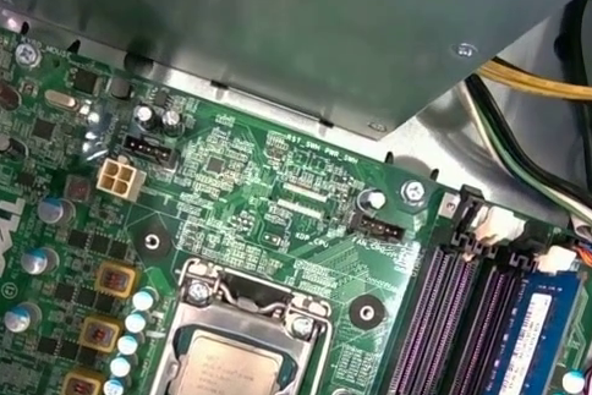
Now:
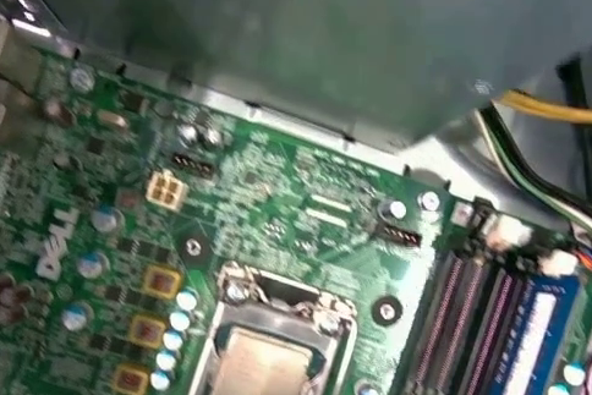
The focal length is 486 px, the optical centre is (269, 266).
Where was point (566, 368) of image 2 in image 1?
[565, 375]
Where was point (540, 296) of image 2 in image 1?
[535, 296]
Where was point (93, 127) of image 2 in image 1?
[41, 109]
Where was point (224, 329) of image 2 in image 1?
[185, 332]
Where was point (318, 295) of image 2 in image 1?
[290, 294]
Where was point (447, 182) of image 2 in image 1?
[433, 171]
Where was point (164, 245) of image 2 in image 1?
[120, 239]
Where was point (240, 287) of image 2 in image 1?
[203, 286]
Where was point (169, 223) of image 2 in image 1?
[125, 214]
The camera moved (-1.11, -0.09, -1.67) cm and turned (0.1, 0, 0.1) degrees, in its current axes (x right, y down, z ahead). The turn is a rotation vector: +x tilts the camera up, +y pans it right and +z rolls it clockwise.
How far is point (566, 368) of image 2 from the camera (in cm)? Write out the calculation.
Match in image 1: (565, 375)
Lens distortion: small
Corrected for the turn = (565, 375) rotated by (-0.1, 0, -0.1) degrees = (565, 375)
Disparity in y = 375 - 368 = 7 px, too small to triangulate
Depth by eye ≈ 17.8 cm
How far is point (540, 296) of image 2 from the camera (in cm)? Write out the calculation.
Match in image 1: (535, 296)
Lens distortion: small
Corrected for the turn = (535, 296) rotated by (-0.1, 0, -0.1) degrees = (535, 296)
Disparity in x = 535 - 540 = -5 px, too small to triangulate
Depth by eye ≈ 16.6 cm
